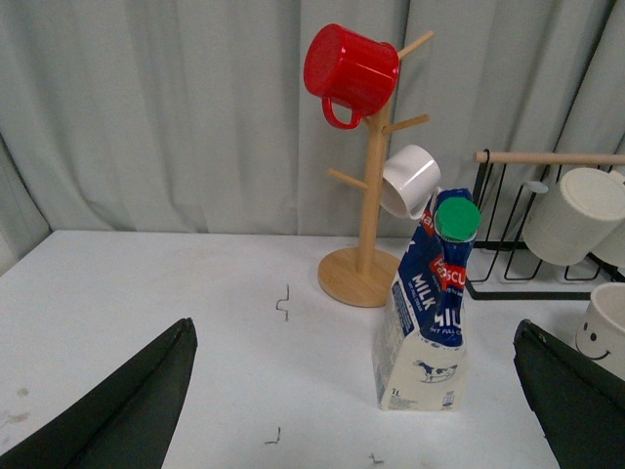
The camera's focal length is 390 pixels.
Q: Depth check: which is nearer the camera, the point at 152,354 or the point at 595,51?
A: The point at 152,354
Q: Find the distance between the point at 265,79 and the camera. Answer in millimeters. Roughly is fine. Spell it out.
A: Four hundred eighty-one millimetres
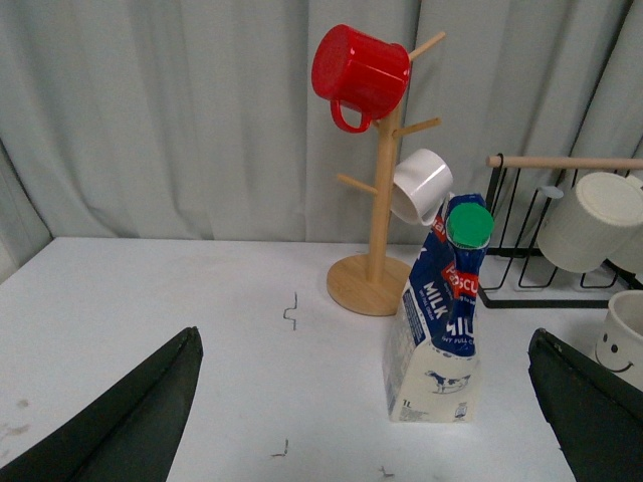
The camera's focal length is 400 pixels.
Q: Depth check: which is nearer the camera, the point at 180,343 or the point at 249,457?
A: The point at 180,343
Q: Find the distance between the point at 384,85 and the camera. Answer in millimeters. Roughly is fine. Spell it out.
A: Three hundred sixty-three millimetres
